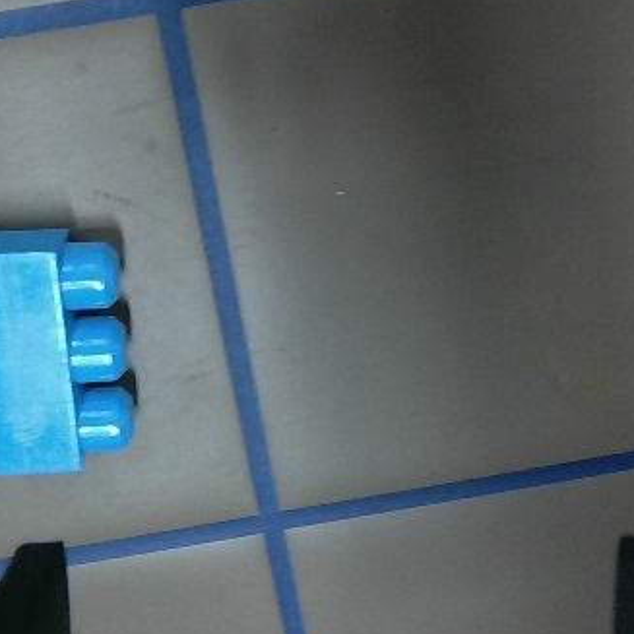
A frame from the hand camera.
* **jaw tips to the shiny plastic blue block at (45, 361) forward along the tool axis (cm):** 18.8
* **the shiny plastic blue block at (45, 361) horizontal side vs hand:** left
